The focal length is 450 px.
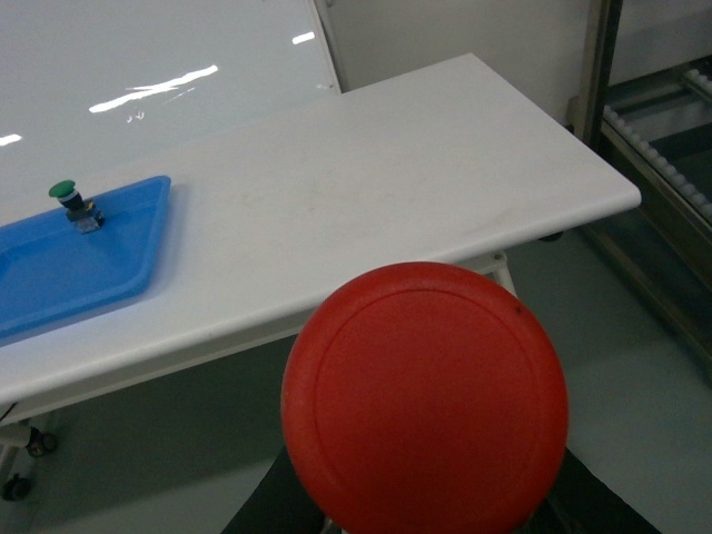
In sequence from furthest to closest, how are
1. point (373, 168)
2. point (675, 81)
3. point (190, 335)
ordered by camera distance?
point (675, 81) > point (373, 168) > point (190, 335)

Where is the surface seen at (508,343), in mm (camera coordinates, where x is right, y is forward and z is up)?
(20, 61, -9)

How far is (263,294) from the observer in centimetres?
49.0

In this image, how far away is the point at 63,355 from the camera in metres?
0.490

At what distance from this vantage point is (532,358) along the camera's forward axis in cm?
6.1

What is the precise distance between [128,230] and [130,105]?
303mm

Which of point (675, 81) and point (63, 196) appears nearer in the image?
point (63, 196)

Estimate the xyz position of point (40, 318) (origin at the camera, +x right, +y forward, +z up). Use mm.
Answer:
(-363, 497, -44)

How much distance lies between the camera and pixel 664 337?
111.0cm

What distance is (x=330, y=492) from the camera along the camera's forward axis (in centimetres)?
5.9

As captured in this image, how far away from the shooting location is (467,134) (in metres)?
0.629

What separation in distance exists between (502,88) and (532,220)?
0.326 meters

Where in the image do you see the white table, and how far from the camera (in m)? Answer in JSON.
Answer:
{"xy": [367, 179], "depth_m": 0.604}

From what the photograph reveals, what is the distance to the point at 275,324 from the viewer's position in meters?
0.487

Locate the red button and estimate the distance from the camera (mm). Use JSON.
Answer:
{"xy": [424, 402], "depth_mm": 60}

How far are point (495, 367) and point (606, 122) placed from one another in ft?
4.644

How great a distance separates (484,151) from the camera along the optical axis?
0.591 metres

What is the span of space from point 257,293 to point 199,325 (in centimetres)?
6.9

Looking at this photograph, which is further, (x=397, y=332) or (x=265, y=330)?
(x=265, y=330)
